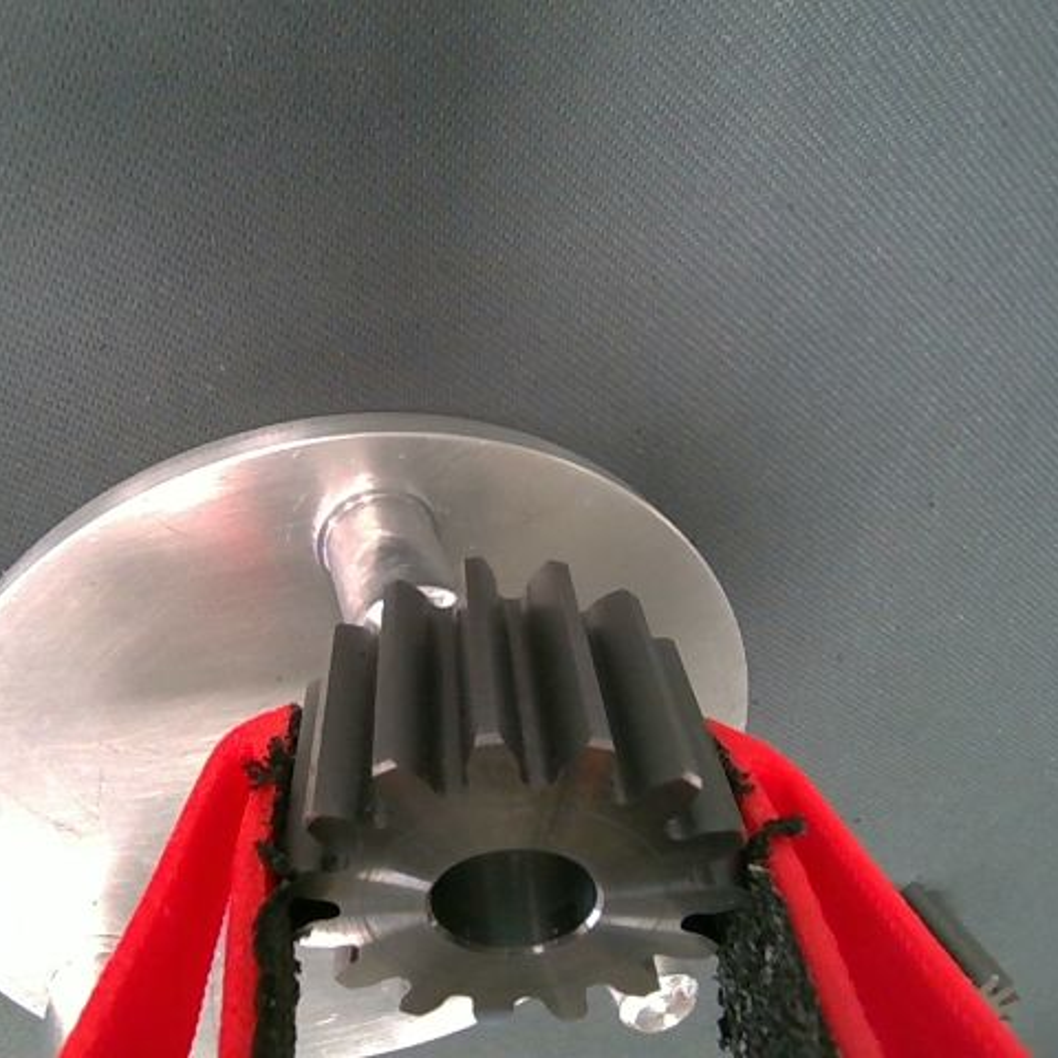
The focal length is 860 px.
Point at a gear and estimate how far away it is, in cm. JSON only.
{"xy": [514, 825], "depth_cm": 7.2}
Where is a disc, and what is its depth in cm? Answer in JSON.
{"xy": [170, 611], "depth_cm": 11.5}
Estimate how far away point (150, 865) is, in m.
0.140
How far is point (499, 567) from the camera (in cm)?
12.2
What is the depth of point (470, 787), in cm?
7.0
